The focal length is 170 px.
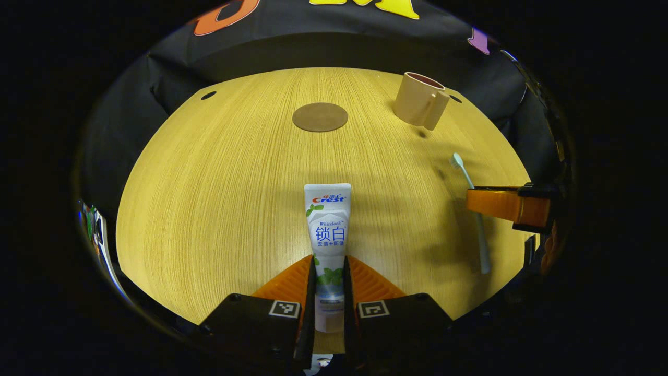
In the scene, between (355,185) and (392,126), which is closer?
(355,185)

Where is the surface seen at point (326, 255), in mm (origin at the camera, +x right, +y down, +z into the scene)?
(-5, 52, 113)

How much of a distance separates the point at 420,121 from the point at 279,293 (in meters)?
0.354

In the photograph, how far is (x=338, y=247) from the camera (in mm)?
114

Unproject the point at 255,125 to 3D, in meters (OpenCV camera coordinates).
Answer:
(-0.141, -0.137, 0.256)

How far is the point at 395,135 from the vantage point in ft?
0.838

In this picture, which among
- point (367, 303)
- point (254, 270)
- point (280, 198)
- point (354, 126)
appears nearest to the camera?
point (367, 303)

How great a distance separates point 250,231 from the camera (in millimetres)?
169

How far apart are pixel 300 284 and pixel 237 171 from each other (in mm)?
194

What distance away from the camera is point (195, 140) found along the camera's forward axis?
242 millimetres

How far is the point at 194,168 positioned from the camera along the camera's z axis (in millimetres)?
208

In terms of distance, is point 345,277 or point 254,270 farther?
point 254,270

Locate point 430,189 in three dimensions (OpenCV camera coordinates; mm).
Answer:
(137, -4, 208)

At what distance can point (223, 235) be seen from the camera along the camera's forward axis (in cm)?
16.4

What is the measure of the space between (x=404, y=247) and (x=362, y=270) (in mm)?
89

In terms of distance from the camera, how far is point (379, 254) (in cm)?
16.6

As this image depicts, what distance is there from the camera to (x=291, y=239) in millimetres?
169

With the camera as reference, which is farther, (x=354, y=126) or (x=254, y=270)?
(x=354, y=126)

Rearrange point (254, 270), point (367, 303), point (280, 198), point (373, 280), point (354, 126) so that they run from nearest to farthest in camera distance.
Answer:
1. point (367, 303)
2. point (373, 280)
3. point (254, 270)
4. point (280, 198)
5. point (354, 126)

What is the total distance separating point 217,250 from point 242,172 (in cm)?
12.3

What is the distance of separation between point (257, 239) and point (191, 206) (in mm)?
128

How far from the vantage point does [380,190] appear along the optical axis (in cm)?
20.2
